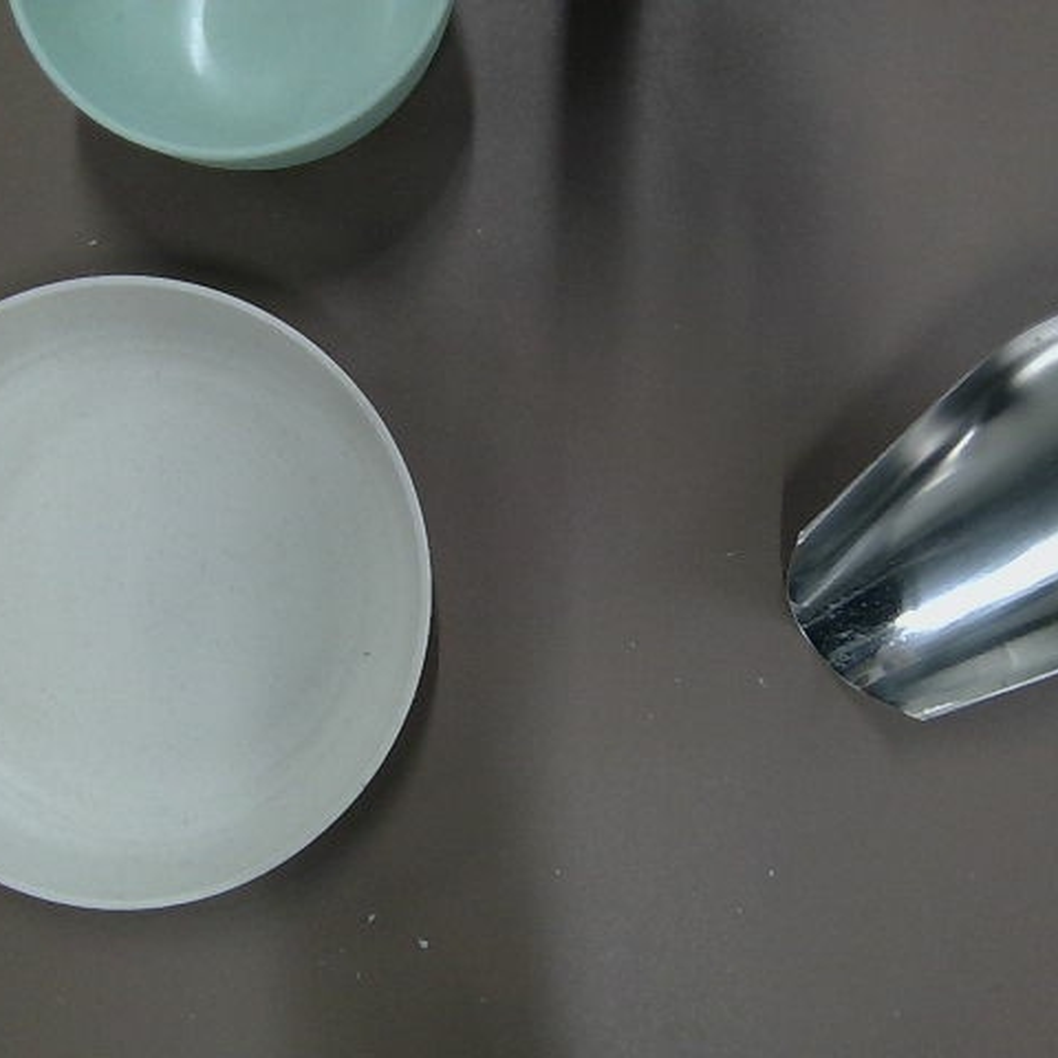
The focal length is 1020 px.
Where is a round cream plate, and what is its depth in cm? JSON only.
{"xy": [113, 585], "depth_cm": 34.7}
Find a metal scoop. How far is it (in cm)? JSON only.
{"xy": [1032, 541], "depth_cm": 31.0}
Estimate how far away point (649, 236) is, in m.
0.339
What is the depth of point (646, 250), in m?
0.339
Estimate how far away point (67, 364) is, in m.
0.340
